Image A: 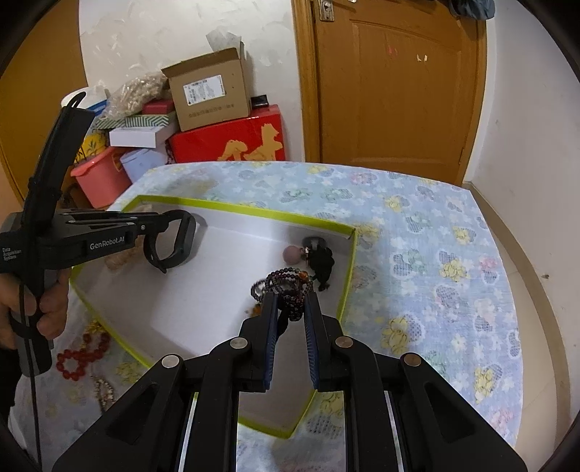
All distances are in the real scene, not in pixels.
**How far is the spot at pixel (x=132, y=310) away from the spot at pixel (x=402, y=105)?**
102.8 centimeters

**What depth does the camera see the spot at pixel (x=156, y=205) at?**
24.1 centimeters

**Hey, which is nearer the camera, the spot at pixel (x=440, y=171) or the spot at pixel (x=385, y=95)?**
the spot at pixel (x=385, y=95)

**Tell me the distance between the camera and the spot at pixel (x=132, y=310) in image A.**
16.4 centimeters

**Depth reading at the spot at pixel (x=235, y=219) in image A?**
21.0 centimeters

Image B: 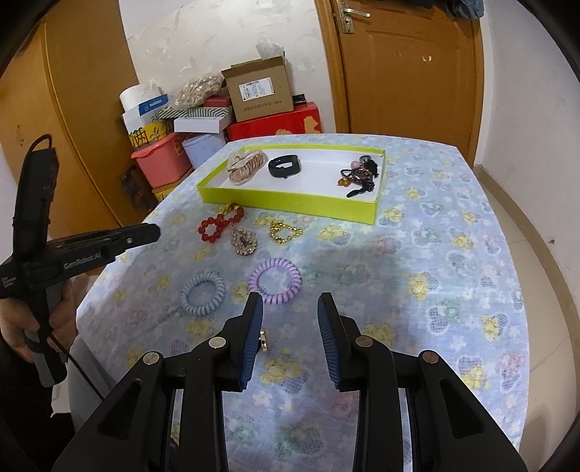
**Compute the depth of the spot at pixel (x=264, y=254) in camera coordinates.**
24.9 centimeters

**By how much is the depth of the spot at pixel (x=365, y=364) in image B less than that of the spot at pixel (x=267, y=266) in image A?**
12.1 centimeters

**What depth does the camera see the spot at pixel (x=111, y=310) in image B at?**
22.6 centimeters

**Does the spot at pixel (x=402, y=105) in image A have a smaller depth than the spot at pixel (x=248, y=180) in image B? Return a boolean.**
false

